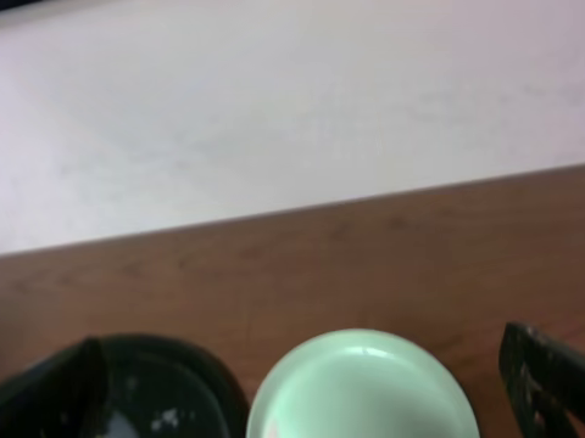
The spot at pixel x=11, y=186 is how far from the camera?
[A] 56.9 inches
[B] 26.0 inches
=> [B] 26.0 inches
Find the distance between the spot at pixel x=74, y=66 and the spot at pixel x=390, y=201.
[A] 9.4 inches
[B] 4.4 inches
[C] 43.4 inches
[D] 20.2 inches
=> [D] 20.2 inches
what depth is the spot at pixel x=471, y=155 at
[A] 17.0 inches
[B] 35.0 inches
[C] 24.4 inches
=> [C] 24.4 inches
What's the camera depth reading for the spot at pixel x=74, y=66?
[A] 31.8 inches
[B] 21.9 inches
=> [B] 21.9 inches
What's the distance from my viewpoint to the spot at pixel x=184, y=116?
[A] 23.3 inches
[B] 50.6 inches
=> [A] 23.3 inches
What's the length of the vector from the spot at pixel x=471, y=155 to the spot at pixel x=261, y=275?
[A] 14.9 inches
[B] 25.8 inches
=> [A] 14.9 inches
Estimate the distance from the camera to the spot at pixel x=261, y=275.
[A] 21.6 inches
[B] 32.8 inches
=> [A] 21.6 inches
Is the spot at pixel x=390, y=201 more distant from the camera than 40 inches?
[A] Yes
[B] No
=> [B] No
